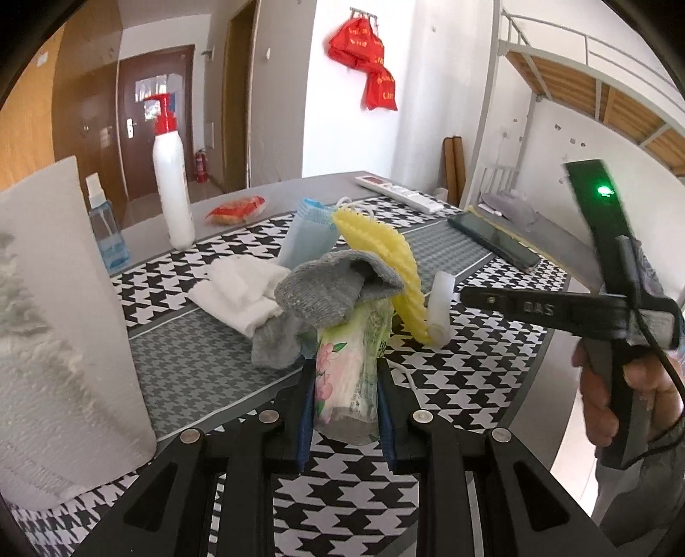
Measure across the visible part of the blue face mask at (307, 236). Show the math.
Real span: about 3.7 cm
Endpoints: (289, 228), (332, 247)
Apparent span = sqrt((332 - 289)^2 + (247 - 228)^2) = 47 px
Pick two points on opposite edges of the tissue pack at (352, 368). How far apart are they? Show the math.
Real span: about 2.5 cm
Endpoints: (316, 364), (376, 372)
Apparent span = sqrt((376 - 316)^2 + (372 - 364)^2) = 61 px
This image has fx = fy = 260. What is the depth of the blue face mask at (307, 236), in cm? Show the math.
Distance from the camera = focal length * real span / apparent span = 260 * 3.7 / 47 = 20.5 cm
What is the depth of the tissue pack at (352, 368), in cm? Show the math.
Distance from the camera = focal length * real span / apparent span = 260 * 2.5 / 61 = 10.7 cm
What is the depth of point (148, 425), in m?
0.12
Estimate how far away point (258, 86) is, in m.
1.29
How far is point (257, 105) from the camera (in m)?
1.39
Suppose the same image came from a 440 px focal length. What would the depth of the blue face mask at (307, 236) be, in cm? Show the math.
Distance from the camera = focal length * real span / apparent span = 440 * 3.7 / 47 = 34.6 cm
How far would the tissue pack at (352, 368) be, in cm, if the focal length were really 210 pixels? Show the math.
Distance from the camera = focal length * real span / apparent span = 210 * 2.5 / 61 = 8.6 cm
